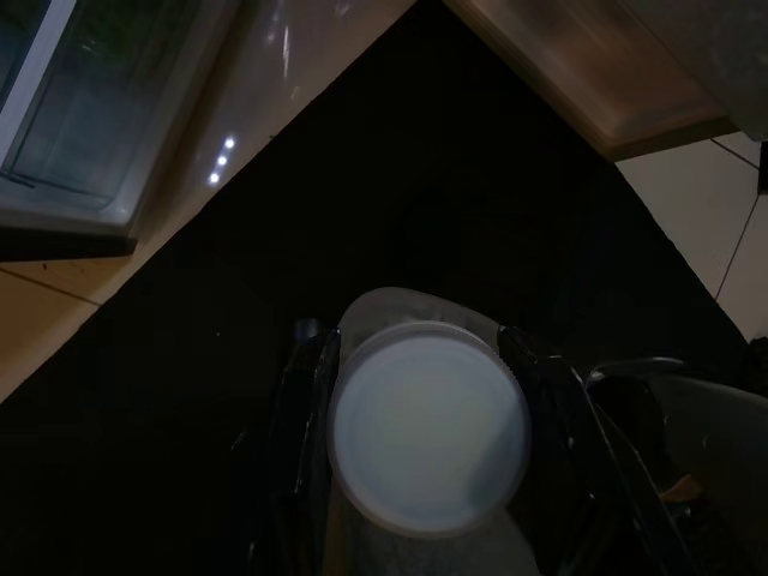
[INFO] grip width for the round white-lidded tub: 1.3 inches
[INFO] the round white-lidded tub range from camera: 3.2 inches
